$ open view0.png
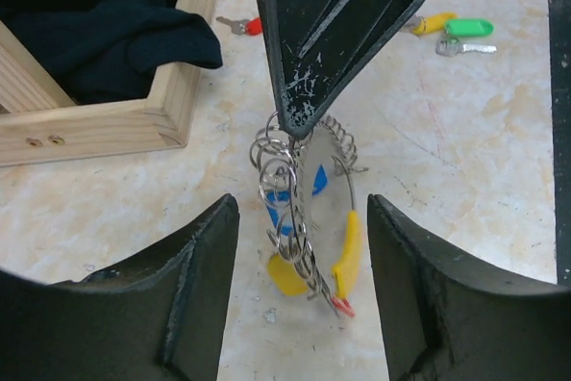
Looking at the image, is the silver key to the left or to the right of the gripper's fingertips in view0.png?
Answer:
right
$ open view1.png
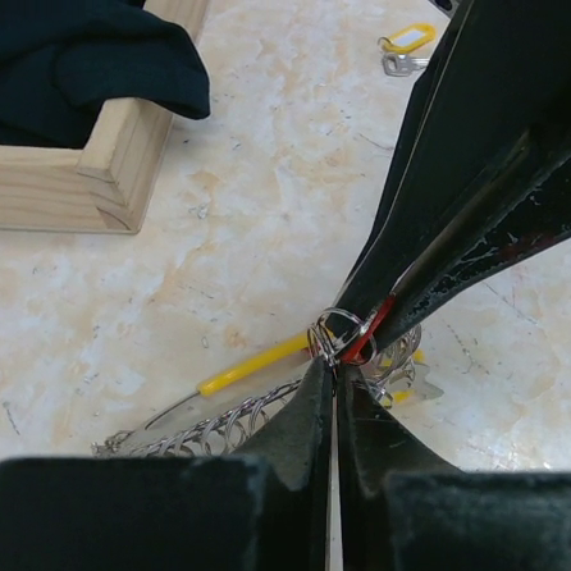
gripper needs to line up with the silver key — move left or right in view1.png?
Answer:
right
